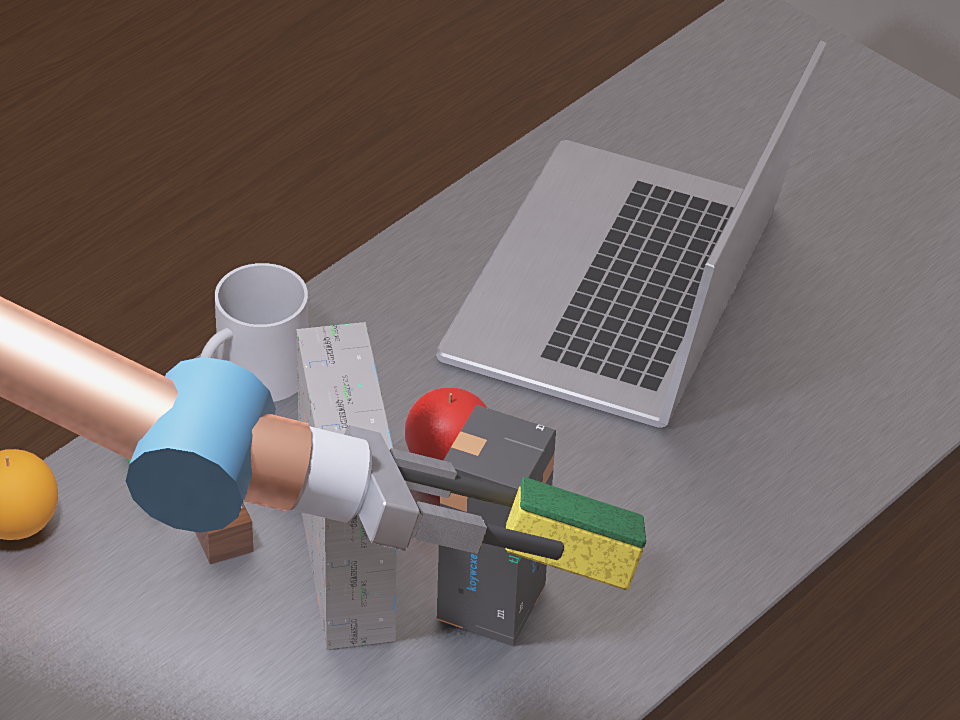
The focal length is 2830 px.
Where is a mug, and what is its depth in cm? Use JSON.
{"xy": [261, 324], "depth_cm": 256.8}
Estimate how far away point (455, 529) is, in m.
1.975
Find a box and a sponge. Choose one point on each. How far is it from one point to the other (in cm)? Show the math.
Box: at (493, 575), depth: about 228.6 cm
Sponge: at (582, 532), depth: about 203.3 cm
Gap across the image: about 8.0 cm
Depth gap = 228.6 - 203.3 = 25.3 cm
Total distance = sqrt(gap across the image^2 + depth gap^2) = sqrt(8.0^2 + 25.3^2) = 26.5 cm
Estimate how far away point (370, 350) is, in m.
2.276
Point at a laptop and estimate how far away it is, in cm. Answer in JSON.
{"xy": [619, 274], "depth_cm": 264.3}
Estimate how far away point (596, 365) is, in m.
2.555
